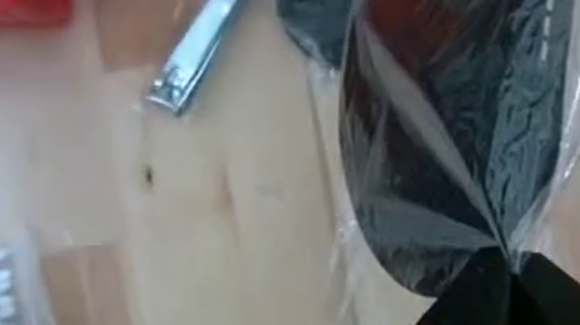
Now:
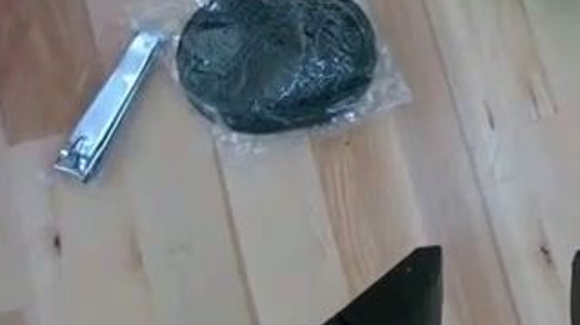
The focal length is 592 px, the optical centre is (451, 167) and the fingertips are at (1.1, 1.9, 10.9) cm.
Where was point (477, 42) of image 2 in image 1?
out of view
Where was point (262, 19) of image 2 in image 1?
out of view
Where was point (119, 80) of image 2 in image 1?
[214, 9]
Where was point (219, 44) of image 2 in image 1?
out of view
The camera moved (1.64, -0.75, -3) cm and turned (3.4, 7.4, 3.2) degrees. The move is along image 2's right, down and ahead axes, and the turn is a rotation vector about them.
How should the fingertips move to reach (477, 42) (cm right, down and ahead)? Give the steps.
Match in image 1: out of view, so can't triangulate
Depth by eye ≈ 31.9 cm
Right of the camera = (x - centre x) × depth / focal length = (477 - 451) × 31.9 / 592 = 1.4 cm
Down from the camera = (y - centre y) × depth / focal length = (42 - 167) × 31.9 / 592 = -6.7 cm
From the fingertips = (right, down, depth) - fingertips = (1.4, -6.7, 31.9) - (1.1, 1.9, 10.9) = (0.3, -8.6, 21.0) cm
Between the fingers? no
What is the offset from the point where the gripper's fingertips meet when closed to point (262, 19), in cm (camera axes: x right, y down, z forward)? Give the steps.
Match in image 1: out of view, so can't triangulate
Depth by eye ≈ 28.9 cm
Right of the camera = (x - centre x) × depth / focal length = (262 - 451) × 28.9 / 592 = -9.2 cm
Down from the camera = (y - centre y) × depth / focal length = (19 - 167) × 28.9 / 592 = -7.2 cm
From the fingertips = (right, down, depth) - fingertips = (-9.2, -7.2, 28.9) - (1.1, 1.9, 10.9) = (-10.3, -9.1, 18.0) cm
Between the fingers? no
